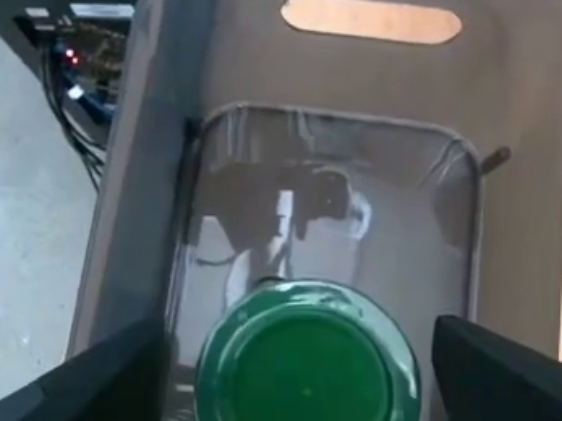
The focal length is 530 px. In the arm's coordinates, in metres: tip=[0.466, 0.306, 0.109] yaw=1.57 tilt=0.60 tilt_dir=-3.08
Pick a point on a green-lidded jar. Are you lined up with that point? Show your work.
Green-lidded jar: at (306, 389)
Going straight down, the gripper lands at: (300, 346)
Gap right in the image ~ 0.000 m
Gap up in the image ~ -0.009 m
Image right, in the arm's axes = (cos(yaw), sin(yaw)) = (cos(1.57), sin(1.57)) = (0.001, 1.000)
Image up, in the arm's axes = (-sin(yaw), cos(yaw)) = (-1.000, 0.001)
Move = gap right * image right + gap up * image up = 0.000 * (0.001, 1.000) + (-0.009) * (-1.000, 0.001) = (0.009, 0.000) m
Goal = tip + move = (0.466, 0.306) + (0.009, 0.000) = (0.475, 0.306) m
Distance to move = sqrt(0.009**2 + 0.000**2) = 0.009 m
Lined up (within 0.02 m)? 0.009 < 0.02, so yes
